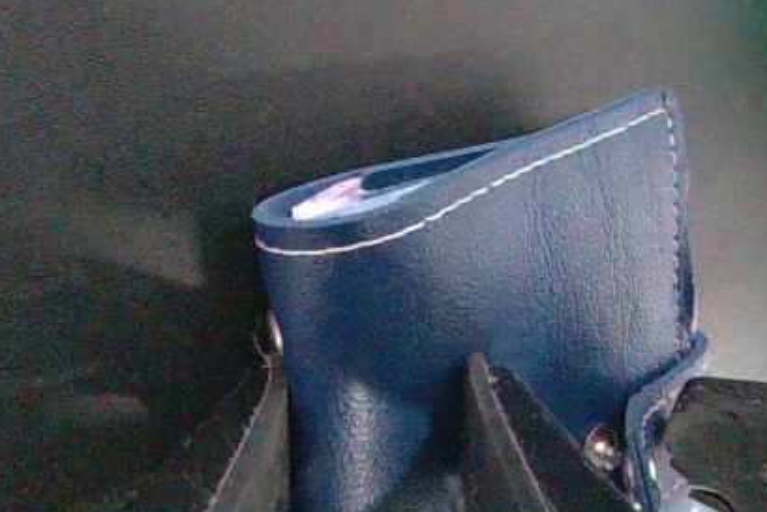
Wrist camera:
sideways + vertical offset from gripper axis to the card holder near [524, 274] Answer: 0.7 inches to the right, then 0.7 inches up
